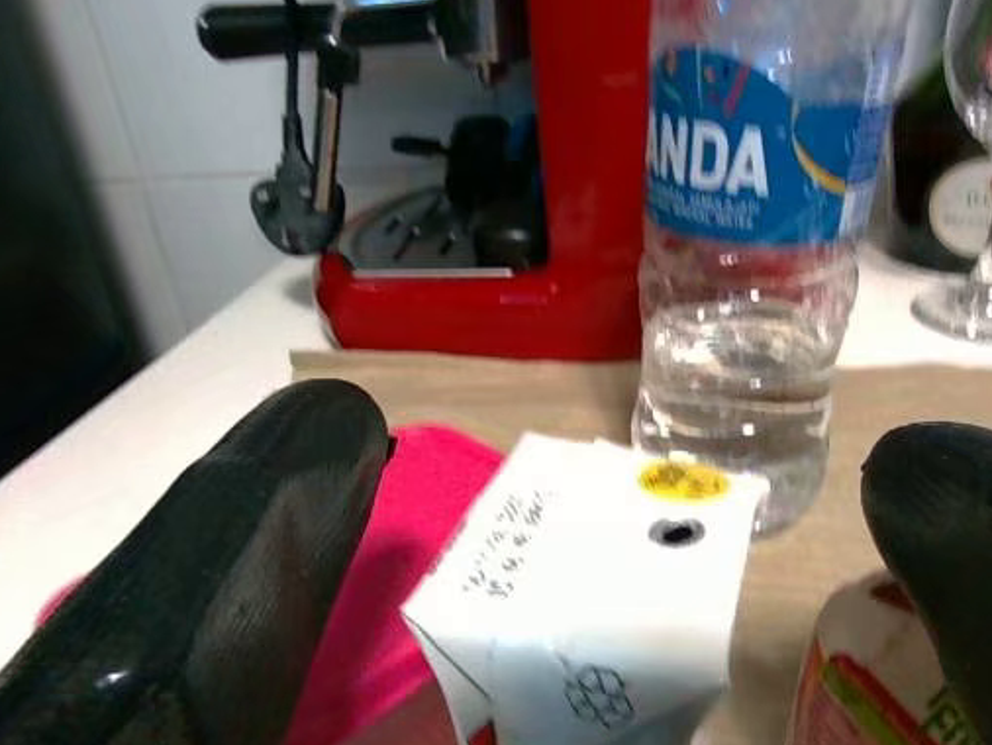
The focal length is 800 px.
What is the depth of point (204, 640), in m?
0.06
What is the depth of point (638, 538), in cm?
10.3
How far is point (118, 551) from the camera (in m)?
0.06
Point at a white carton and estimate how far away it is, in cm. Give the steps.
Position in the image: (573, 614)
Endpoints: (406, 618), (725, 682)
Size in pixels = √((725 - 406)² + (682 - 618)²) = 325 px
True size ≈ 3.7 cm
Depth = focal length × true size / size in pixels = 800 × 3.7 / 325 = 9.1 cm
